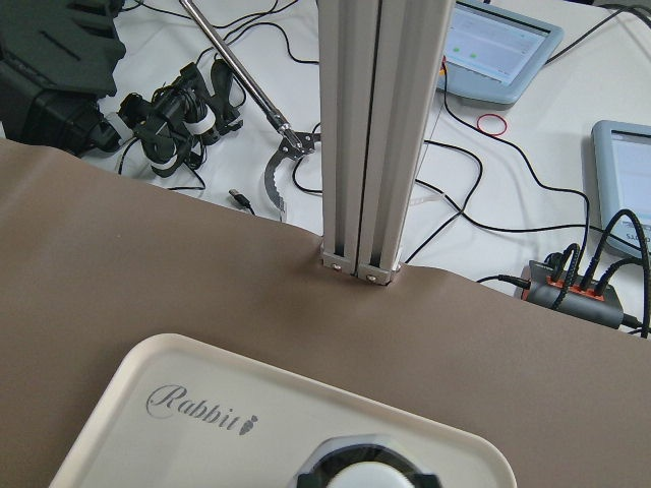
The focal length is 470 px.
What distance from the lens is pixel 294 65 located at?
30.02 inches

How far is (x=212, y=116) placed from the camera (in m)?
0.585

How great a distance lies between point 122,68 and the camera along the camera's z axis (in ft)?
2.507

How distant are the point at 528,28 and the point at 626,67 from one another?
0.166 meters

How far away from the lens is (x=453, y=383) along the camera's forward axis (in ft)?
1.214

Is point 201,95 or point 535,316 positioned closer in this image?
point 535,316

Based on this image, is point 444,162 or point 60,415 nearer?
point 60,415

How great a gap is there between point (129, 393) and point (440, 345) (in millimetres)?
251

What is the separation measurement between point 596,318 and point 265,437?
35.4cm

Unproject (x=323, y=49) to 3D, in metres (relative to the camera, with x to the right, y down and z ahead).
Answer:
(-0.001, -0.100, 0.243)

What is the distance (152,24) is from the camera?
2.718ft

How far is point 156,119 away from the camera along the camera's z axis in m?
0.538

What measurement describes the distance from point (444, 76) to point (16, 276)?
0.591 metres

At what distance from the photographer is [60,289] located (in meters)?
0.421

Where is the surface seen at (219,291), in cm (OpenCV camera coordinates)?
(-9.5, 4.3, 41.8)

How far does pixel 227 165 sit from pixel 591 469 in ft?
1.707

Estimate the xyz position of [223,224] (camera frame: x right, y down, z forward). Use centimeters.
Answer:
(-10.0, -1.8, 45.7)

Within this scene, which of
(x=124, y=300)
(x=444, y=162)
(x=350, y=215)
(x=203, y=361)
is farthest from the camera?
(x=444, y=162)

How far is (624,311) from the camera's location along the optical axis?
0.510m

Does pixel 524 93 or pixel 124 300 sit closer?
pixel 124 300

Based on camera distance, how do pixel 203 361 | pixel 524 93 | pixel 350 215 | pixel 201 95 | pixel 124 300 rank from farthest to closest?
1. pixel 524 93
2. pixel 201 95
3. pixel 124 300
4. pixel 203 361
5. pixel 350 215

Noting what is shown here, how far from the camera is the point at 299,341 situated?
39.1 centimetres

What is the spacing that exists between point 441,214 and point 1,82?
545mm
